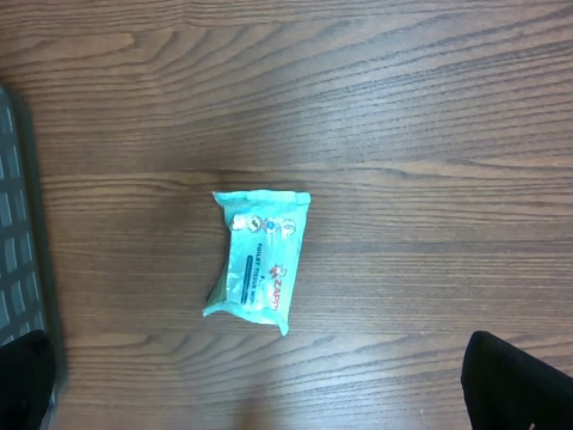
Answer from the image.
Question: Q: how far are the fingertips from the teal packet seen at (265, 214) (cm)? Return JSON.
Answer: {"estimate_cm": 25.0}

